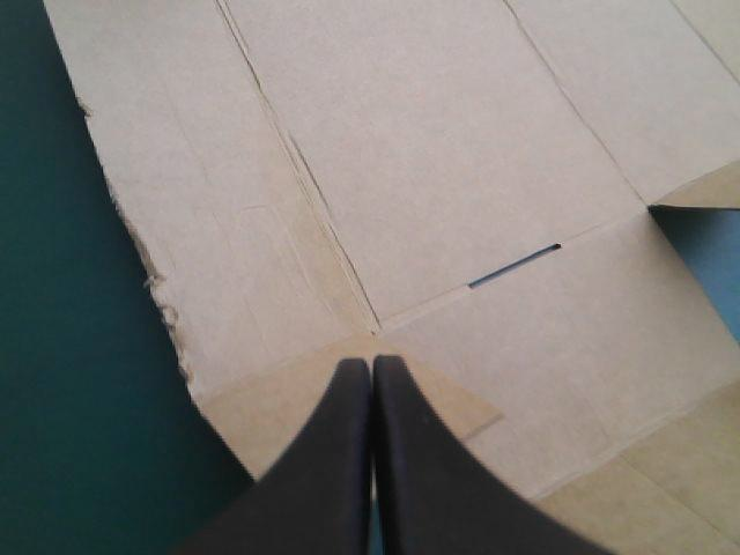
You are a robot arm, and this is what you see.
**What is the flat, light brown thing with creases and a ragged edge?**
It is a piece of cardboard, which looks like an opened-out box.

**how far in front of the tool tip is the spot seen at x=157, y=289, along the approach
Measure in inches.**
Approximately 6.6 inches

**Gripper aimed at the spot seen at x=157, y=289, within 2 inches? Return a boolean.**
False

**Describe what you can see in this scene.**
A flattened piece of brown cardboard with fold lines, a narrow slot and a torn left edge lies on a dark blue-green surface. The dark tips of a gripper reach in from the bottom of the view, over the cardboard.

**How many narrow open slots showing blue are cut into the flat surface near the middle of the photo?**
Just one.

